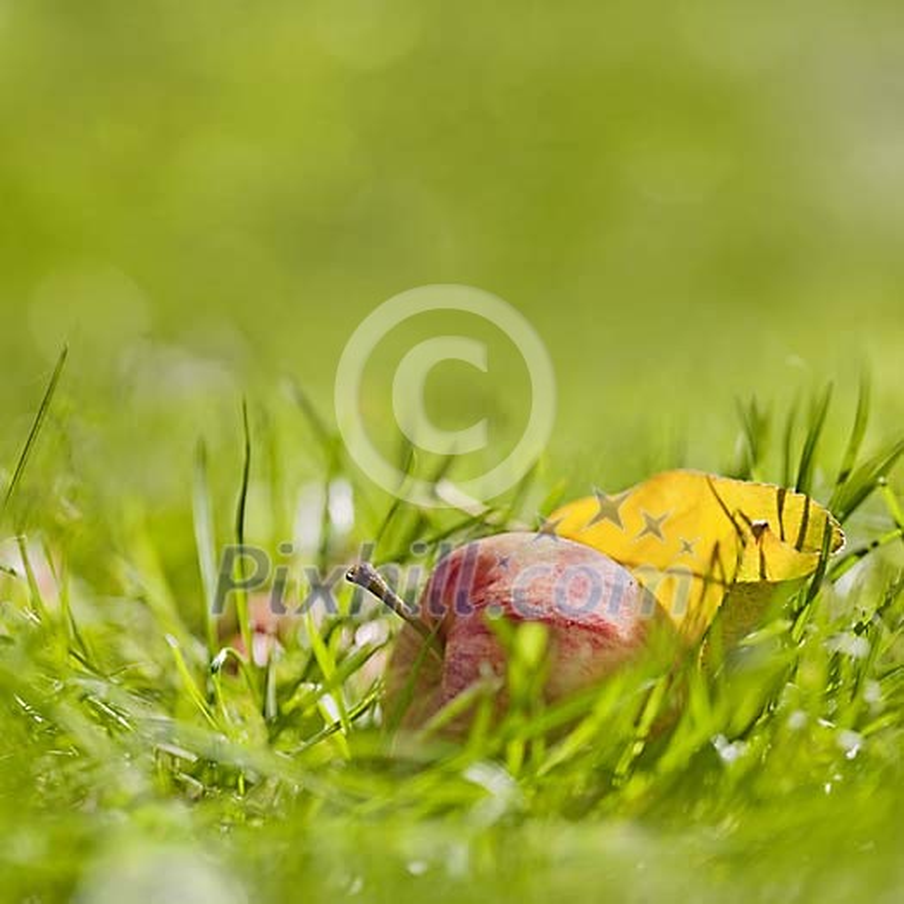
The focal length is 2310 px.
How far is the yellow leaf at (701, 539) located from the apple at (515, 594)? Looks like 4.7 cm.
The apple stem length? It's about 2.8 cm long.
